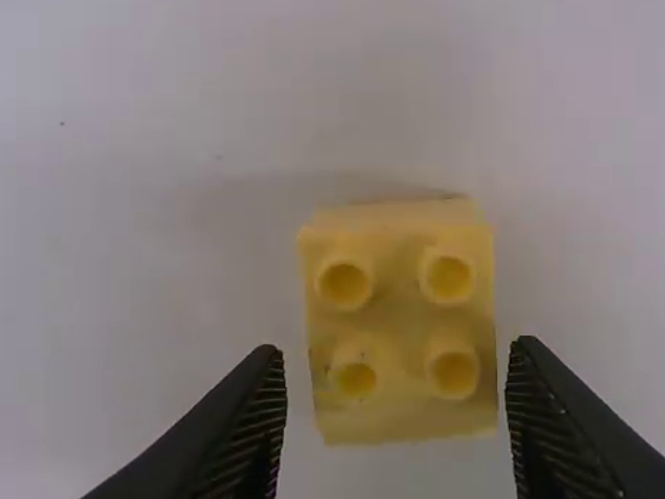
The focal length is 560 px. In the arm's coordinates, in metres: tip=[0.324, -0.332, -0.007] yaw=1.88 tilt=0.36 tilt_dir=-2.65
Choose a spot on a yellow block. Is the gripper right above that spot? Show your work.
Yellow block: at (400, 321)
Spot straight below the gripper: (397, 372)
Gap right in the picture ≈ 0.000 m
Gap up in the picture ≈ 0.011 m
Picture right, in the arm's axes = (cos(yaw), sin(yaw)) = (cos(1.88), sin(1.88)) = (-0.304, 0.953)
Picture up, in the arm's axes = (-sin(yaw), cos(yaw)) = (-0.953, -0.304)
Move = gap right × picture right + gap up × picture up = 0.000 × (-0.304, 0.953) + 0.011 × (-0.953, -0.304) = (-0.010, -0.003) m
Goal = tip + move = (0.324, -0.332) + (-0.010, -0.003) = (0.314, -0.335) m
Distance to move = √((-0.010)² + (-0.003)²) = 0.010 m
Lined up (within 0.02 m)? 0.010 < 0.02, so yes
